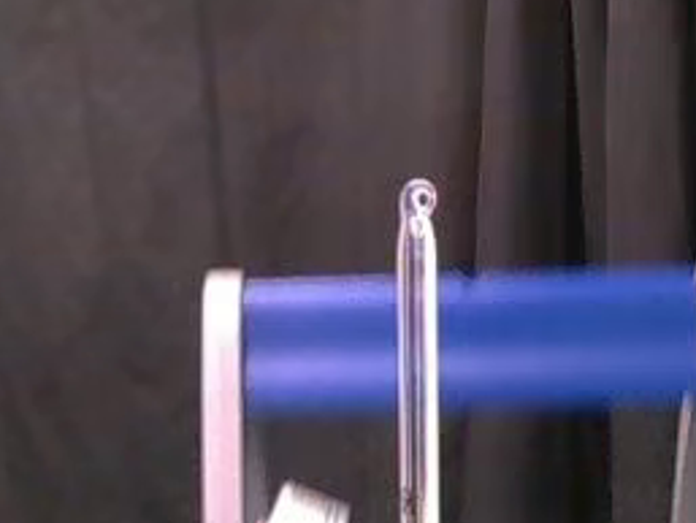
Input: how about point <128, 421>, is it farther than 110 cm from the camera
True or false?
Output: True.
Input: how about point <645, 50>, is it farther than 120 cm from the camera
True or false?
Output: False.
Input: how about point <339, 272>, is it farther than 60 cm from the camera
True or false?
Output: True.
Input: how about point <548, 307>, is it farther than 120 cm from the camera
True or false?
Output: False.
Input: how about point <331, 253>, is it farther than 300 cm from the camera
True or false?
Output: False.
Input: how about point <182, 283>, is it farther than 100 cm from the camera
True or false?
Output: True.
